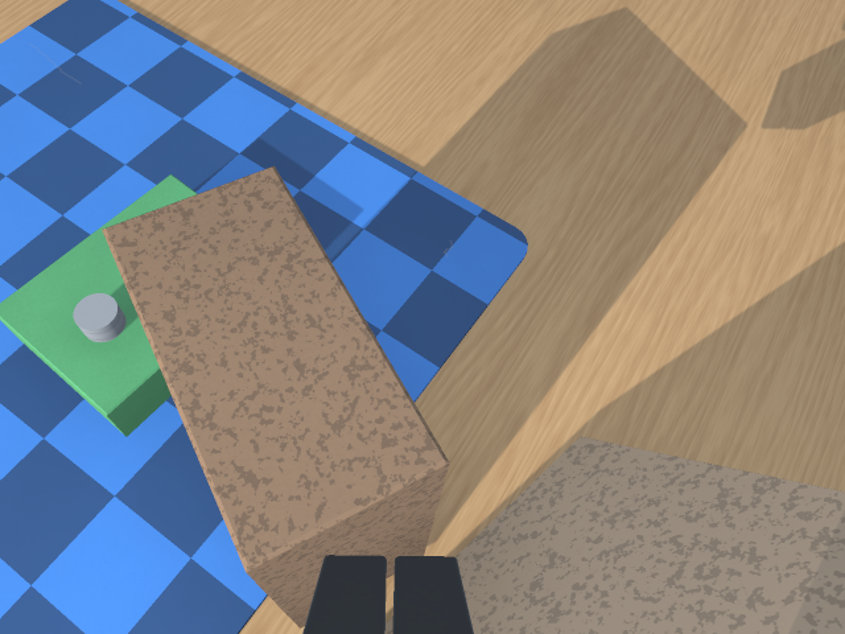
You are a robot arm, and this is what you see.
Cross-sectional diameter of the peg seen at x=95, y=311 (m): 0.012m
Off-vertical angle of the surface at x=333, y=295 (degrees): 90°
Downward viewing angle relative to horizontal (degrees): 60°
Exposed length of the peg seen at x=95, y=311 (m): 0.008m
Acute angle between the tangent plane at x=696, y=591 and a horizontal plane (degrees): 55°
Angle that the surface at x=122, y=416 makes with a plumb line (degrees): 0°
